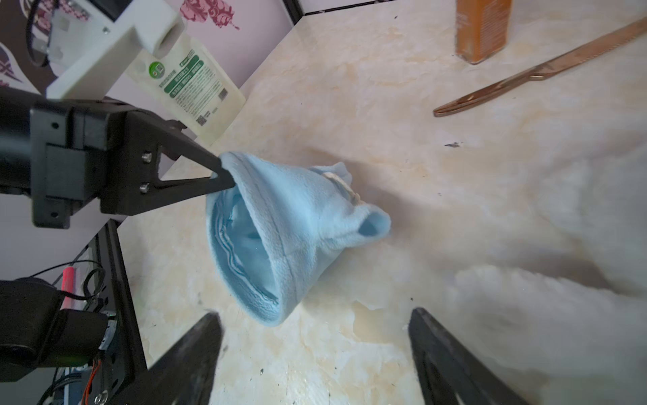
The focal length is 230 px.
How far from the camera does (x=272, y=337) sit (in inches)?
9.22

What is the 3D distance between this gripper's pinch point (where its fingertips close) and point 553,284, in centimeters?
12.0

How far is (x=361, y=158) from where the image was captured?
0.296 meters

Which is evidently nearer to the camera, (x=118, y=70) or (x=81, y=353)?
(x=118, y=70)

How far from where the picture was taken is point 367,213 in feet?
0.539

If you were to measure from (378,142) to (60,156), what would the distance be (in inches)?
11.22

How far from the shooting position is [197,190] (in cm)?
18.4

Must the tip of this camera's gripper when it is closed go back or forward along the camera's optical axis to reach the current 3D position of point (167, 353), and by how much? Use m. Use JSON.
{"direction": "back", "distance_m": 0.023}

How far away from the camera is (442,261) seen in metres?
0.199

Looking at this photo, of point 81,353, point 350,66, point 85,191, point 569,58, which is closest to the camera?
point 85,191

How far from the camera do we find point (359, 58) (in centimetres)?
41.4

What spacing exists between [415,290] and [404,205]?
0.263ft

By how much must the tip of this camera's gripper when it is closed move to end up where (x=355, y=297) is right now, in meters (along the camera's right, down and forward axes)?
(0.040, 0.044, 0.122)

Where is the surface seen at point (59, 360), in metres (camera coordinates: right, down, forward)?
(-0.310, 0.193, 0.277)

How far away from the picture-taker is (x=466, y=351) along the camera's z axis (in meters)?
0.068

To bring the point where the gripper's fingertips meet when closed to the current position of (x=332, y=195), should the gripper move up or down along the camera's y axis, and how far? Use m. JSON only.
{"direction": "up", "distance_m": 0.048}

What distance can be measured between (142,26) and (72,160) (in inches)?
3.25

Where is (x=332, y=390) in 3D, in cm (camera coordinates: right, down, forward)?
(1.6, 15.5, 18.9)

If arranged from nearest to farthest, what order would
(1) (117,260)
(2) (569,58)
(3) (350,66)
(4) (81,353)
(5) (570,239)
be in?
(5) (570,239) < (2) (569,58) < (4) (81,353) < (3) (350,66) < (1) (117,260)

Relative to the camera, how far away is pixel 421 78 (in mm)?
320

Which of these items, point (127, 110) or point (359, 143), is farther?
point (359, 143)

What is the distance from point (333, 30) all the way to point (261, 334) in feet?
1.865

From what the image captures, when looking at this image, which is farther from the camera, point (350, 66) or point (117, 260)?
point (117, 260)

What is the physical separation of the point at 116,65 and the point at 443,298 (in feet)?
0.924

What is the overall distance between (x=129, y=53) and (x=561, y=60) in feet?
1.282

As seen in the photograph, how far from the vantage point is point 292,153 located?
1.200ft

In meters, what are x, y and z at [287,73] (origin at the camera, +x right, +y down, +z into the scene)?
(-0.061, -0.251, 0.513)
